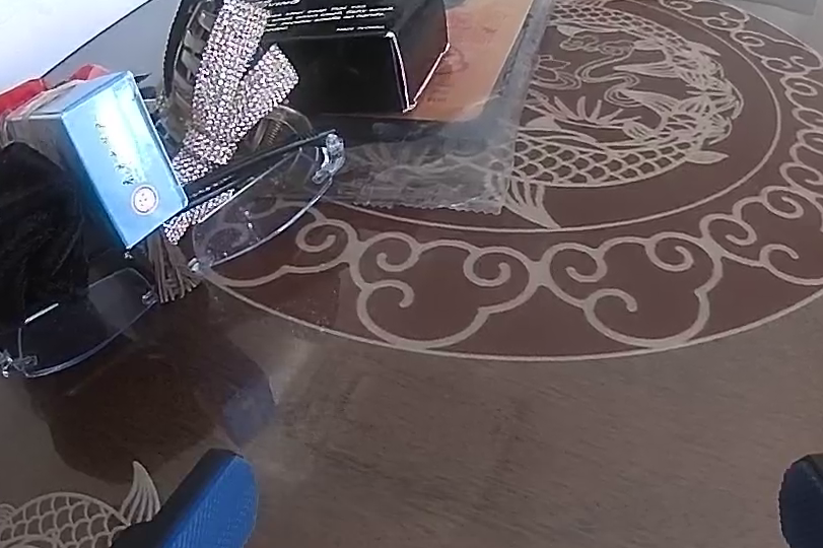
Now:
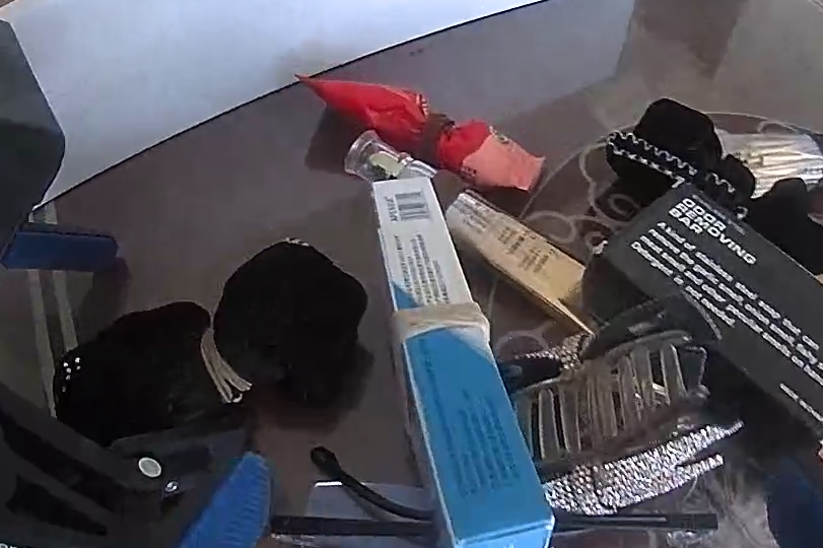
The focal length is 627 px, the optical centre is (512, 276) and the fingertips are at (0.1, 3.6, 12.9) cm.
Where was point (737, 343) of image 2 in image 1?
[291, 32]
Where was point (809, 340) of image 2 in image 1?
[355, 7]
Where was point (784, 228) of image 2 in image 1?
out of view
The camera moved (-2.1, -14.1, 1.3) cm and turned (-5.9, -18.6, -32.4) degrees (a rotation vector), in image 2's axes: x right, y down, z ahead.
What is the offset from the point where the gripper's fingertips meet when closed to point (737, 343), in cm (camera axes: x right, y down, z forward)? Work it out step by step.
In image 1: (291, 32)
Lens distortion: too large to triangulate
Depth by eye ≈ 18.5 cm
Right of the camera ≈ 7.0 cm
Down from the camera ≈ 2.1 cm
Offset = (right, down, depth) - fingertips = (7.0, 2.1, 18.5) - (0.1, 3.6, 12.9) = (6.9, -1.5, 5.6) cm
Would closing now pinch that exact spot? no
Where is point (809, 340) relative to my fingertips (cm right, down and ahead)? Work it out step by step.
In image 1: (355, 7)
Lens distortion: too large to triangulate
Depth by eye ≈ 18.7 cm
Right of the camera ≈ 9.7 cm
Down from the camera ≈ 2.1 cm
Offset = (right, down, depth) - fingertips = (9.7, 2.1, 18.7) - (0.1, 3.6, 12.9) = (9.6, -1.5, 5.8) cm
Would closing now pinch that exact spot? no
